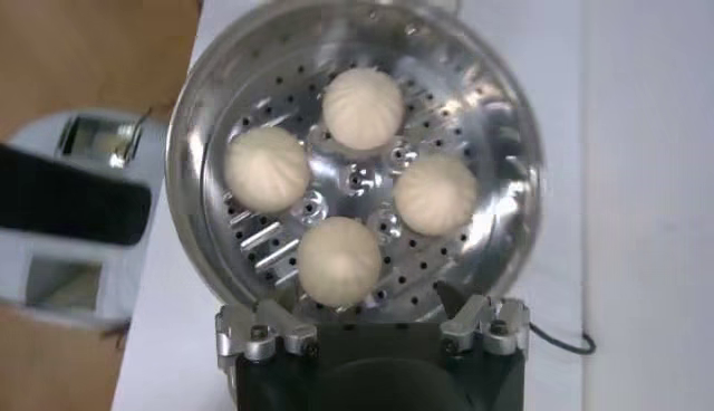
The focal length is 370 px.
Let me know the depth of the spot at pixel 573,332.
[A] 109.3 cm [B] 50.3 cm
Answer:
B
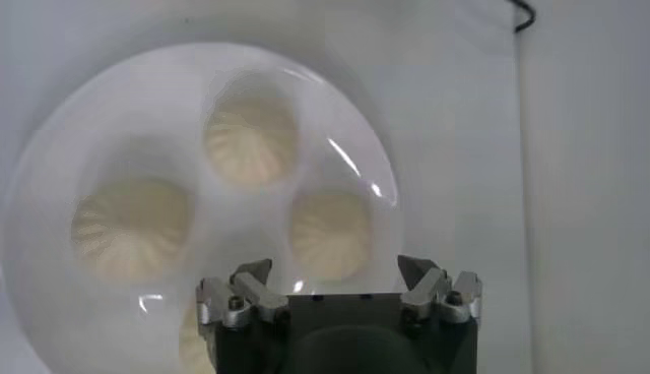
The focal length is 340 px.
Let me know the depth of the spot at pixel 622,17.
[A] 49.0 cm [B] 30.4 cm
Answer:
A
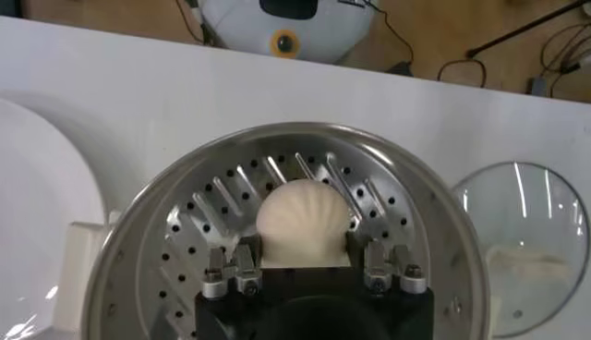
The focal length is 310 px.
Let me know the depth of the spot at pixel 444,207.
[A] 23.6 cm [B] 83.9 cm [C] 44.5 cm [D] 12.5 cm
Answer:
A
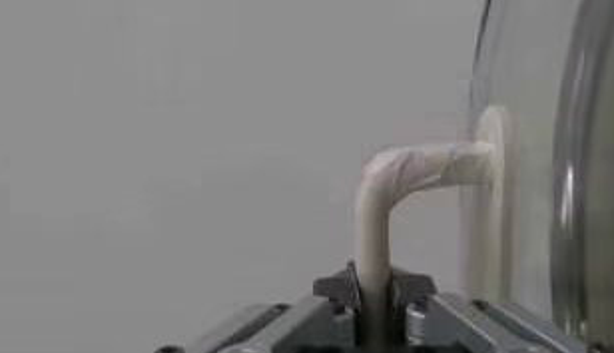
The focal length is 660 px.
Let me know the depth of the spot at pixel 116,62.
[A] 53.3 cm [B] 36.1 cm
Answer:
A
